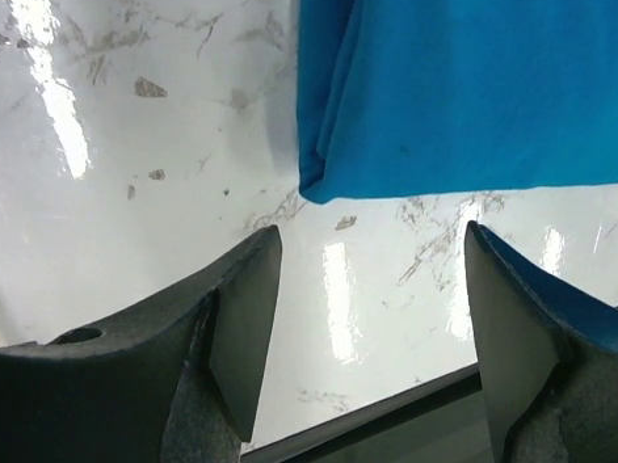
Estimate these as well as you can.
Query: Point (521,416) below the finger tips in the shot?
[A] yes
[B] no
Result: A
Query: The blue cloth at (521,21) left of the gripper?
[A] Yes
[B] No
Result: B
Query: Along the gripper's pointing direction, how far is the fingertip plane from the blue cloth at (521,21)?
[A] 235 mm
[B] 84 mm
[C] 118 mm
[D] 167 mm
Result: B
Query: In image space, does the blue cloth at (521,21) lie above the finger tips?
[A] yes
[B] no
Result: A
